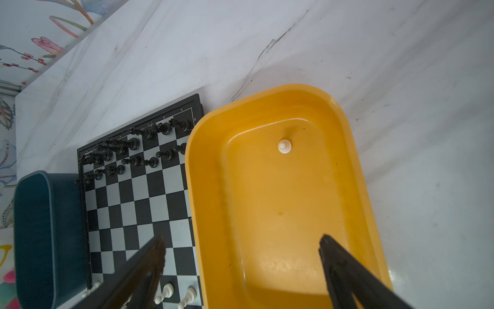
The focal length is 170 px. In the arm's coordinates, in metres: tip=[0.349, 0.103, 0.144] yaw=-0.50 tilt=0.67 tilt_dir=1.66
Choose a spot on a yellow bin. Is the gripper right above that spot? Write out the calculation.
Yellow bin: pixel (267, 214)
Going straight down, the gripper lands at: (280, 198)
Error right in the image ≈ -0.017 m
Error up in the image ≈ -0.019 m
Image right, in the arm's axes = (cos(yaw), sin(yaw)) = (cos(-0.50), sin(-0.50)) = (0.878, -0.479)
Image up, in the arm's axes = (-sin(yaw), cos(yaw)) = (0.479, 0.878)
Move = error right × image right + error up × image up = -0.017 × (0.878, -0.479) + (-0.019) × (0.479, 0.878) = (-0.024, -0.009) m
New position = tip + move = (0.349, 0.103) + (-0.024, -0.009) = (0.325, 0.094) m
Distance to move = √((-0.024)² + (-0.009)²) = 0.026 m
Lined up (within 0.02 m)? 0.026 ≥ 0.02, so no
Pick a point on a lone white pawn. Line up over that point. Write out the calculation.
Lone white pawn: pixel (284, 147)
Going straight down, the gripper lands at: (280, 198)
Error right in the image ≈ 0.009 m
Error up in the image ≈ 0.057 m
Image right, in the arm's axes = (cos(yaw), sin(yaw)) = (cos(-0.50), sin(-0.50)) = (0.878, -0.479)
Image up, in the arm's axes = (-sin(yaw), cos(yaw)) = (0.479, 0.878)
Move = error right × image right + error up × image up = 0.009 × (0.878, -0.479) + 0.057 × (0.479, 0.878) = (0.035, 0.046) m
New position = tip + move = (0.349, 0.103) + (0.035, 0.046) = (0.384, 0.149) m
Distance to move = √(0.035² + 0.046²) = 0.058 m
Lined up before moving (within 0.02 m)? 0.058 ≥ 0.02, so no
